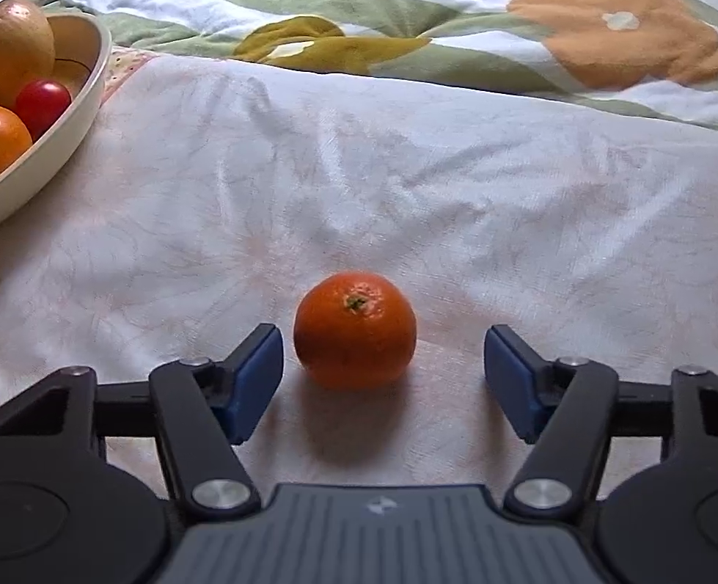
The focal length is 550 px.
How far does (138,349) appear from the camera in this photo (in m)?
0.186

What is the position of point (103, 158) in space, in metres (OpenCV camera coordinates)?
(-0.128, -0.062, 0.245)

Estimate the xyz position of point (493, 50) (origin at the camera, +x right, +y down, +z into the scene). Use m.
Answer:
(0.146, -0.257, 0.535)

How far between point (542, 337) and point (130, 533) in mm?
146

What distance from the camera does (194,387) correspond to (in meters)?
0.090

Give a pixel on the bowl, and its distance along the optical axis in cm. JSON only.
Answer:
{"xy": [76, 121], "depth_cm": 22.7}

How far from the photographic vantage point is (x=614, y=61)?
0.522 m

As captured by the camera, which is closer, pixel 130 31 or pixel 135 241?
pixel 135 241

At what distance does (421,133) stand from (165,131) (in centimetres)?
12.6

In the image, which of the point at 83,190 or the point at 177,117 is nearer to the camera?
the point at 83,190

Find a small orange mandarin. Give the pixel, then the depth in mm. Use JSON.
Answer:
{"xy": [354, 328], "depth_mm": 144}

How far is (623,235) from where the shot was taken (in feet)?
0.614

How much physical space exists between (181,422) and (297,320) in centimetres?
7.5

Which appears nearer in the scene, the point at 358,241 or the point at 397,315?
the point at 397,315

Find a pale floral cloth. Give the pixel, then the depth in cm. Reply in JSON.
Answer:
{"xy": [519, 210], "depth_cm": 19.9}

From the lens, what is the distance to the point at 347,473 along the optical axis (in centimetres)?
15.6

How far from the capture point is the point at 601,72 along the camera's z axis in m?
0.521

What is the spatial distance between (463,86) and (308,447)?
1.519ft

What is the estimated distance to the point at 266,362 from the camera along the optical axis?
123mm

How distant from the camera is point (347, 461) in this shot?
158mm
